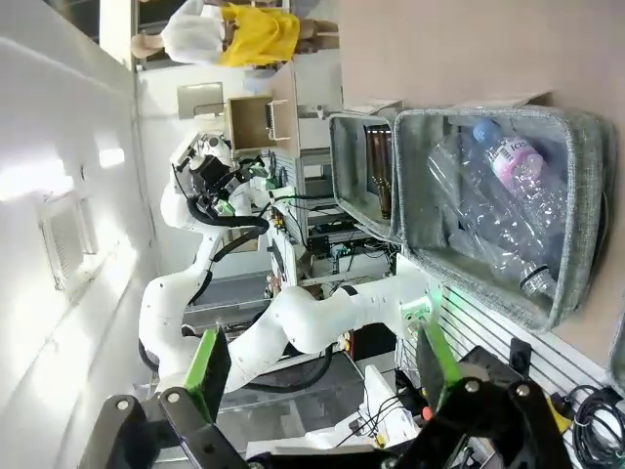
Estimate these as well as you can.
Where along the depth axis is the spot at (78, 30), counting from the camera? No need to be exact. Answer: 267 cm.
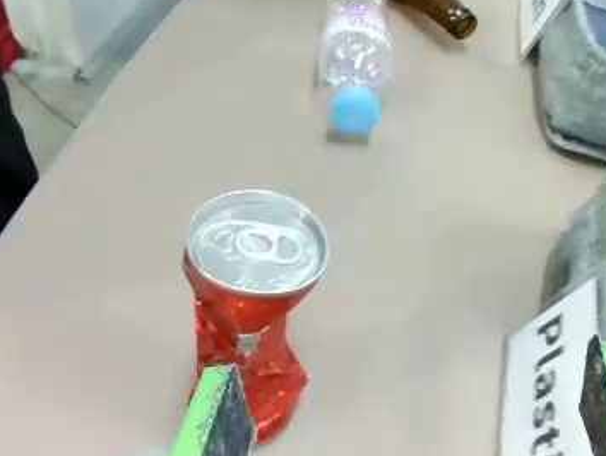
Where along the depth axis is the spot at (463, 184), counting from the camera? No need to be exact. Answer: 41 cm.
